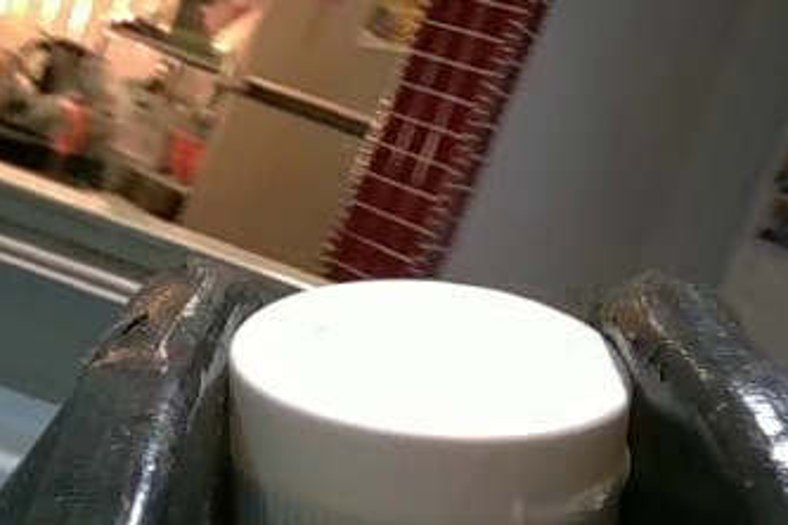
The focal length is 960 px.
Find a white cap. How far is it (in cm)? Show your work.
Location: (429, 431)
Edge pixels: (235, 457), (625, 457)
Span in pixels = 625 - 235 = 390 px
Physical span ~ 3.1 cm
Depth = focal length * physical span / span in pixels = 960 * 3.1 / 390 = 7.6 cm
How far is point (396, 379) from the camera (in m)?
0.078
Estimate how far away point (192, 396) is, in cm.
7.2
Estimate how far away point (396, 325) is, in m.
0.090
